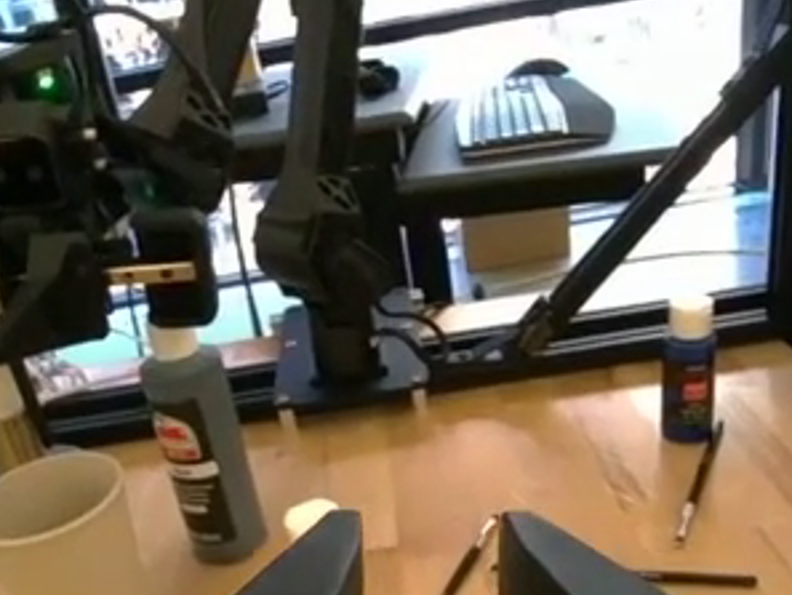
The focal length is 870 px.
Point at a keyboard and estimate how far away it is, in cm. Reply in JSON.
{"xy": [532, 113], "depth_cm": 117.0}
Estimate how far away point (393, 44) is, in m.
3.30
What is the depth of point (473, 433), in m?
0.65
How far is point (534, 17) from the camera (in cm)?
326.4
